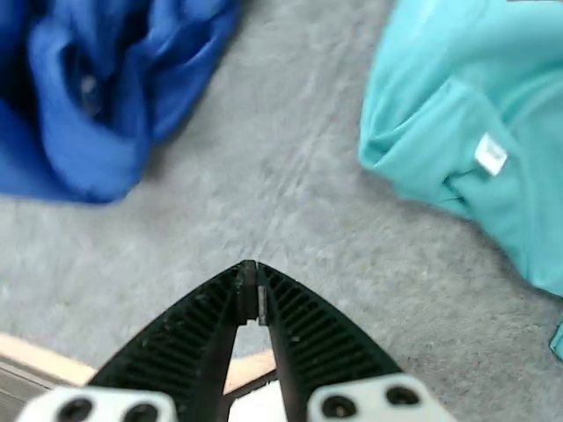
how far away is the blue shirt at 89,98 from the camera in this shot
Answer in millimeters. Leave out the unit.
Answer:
169
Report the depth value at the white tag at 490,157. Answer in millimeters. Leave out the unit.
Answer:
193
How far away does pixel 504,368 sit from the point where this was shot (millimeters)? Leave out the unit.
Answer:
266
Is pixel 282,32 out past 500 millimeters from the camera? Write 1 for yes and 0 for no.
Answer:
0
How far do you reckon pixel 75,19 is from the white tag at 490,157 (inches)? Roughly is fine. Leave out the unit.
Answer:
7
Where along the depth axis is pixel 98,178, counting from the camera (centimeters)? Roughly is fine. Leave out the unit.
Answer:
17
